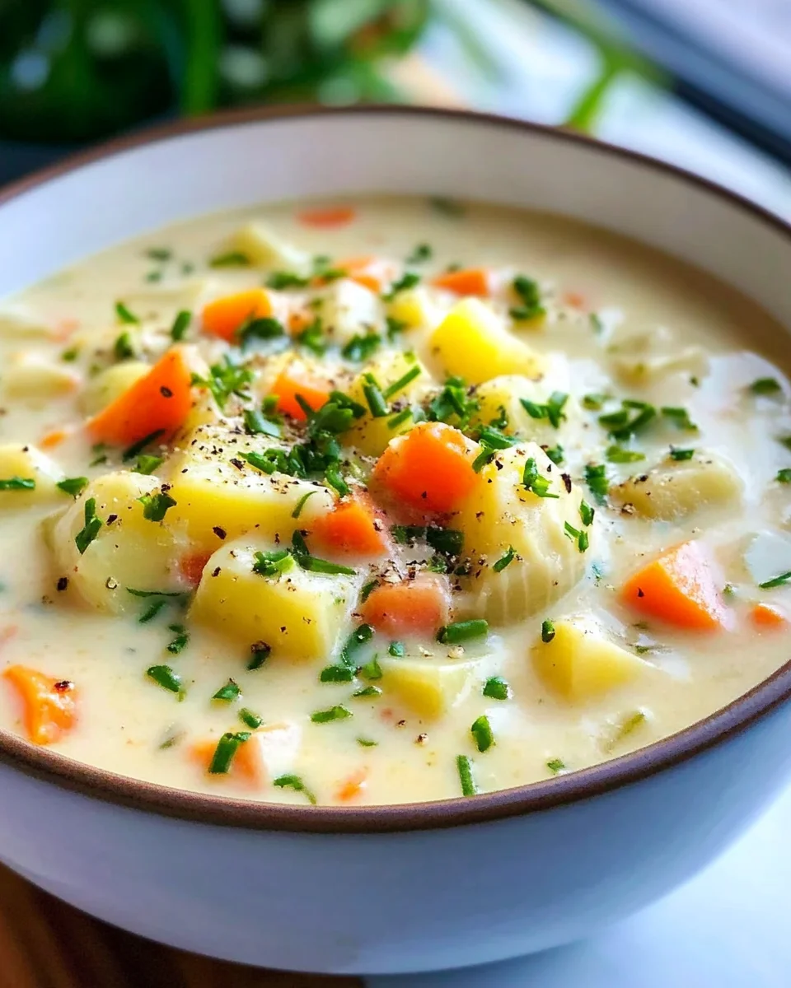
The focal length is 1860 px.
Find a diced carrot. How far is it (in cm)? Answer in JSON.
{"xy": [679, 589], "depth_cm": 30.1}
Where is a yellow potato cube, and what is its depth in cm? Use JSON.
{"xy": [236, 489], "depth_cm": 30.8}
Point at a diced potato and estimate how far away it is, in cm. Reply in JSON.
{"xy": [522, 533], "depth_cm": 30.1}
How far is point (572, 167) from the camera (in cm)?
40.7
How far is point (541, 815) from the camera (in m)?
0.240
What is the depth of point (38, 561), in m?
0.320
